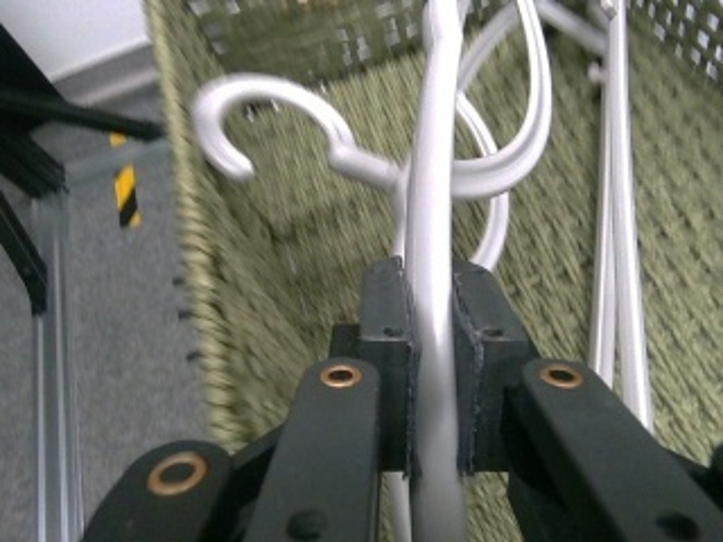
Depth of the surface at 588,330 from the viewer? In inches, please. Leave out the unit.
8
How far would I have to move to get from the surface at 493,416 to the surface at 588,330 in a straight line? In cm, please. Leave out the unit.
16
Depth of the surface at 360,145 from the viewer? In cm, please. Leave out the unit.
29
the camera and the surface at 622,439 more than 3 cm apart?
yes
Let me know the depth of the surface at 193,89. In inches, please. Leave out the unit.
8
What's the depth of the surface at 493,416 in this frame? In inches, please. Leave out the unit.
3
